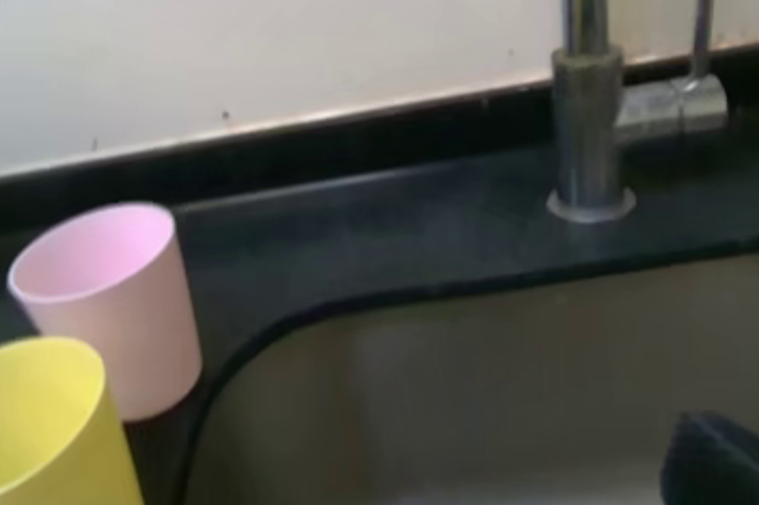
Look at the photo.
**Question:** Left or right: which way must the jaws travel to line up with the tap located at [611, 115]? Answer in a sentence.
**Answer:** With respect to the fingers, the tap located at [611, 115] is located on the right.

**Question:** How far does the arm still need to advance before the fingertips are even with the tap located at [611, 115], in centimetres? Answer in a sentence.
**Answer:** For the fingertips to be even with the tap located at [611, 115], the arm must advance 28.7 cm.

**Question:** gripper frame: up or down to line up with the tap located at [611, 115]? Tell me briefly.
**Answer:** Shift down.

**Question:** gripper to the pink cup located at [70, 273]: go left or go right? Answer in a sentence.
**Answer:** Relative to the end effector, the pink cup located at [70, 273] falls on the left.

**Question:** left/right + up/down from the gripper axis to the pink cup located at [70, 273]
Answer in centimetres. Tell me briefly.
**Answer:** Move the gripper 12.3 cm left and 11.7 cm down.

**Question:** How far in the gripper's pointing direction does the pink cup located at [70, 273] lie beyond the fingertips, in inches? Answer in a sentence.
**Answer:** The approach-axis offset between the TCP and the pink cup located at [70, 273] is 7.9 in.

